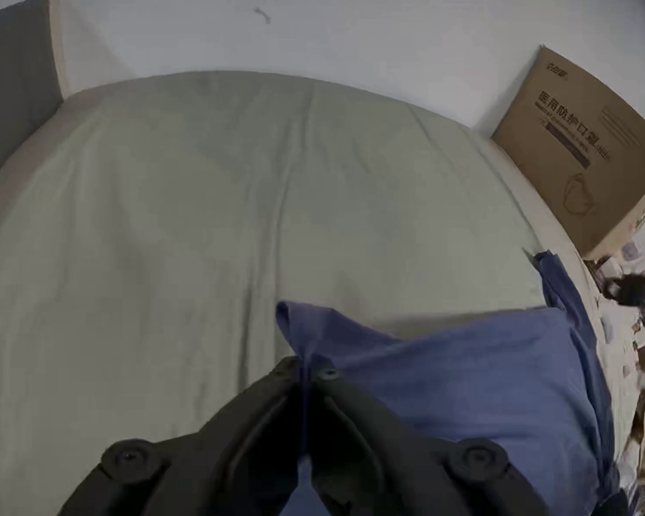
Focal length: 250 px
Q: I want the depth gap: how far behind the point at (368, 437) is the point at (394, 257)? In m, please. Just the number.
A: 0.188
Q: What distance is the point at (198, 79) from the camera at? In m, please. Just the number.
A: 0.436
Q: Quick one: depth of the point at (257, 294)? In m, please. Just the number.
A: 0.187
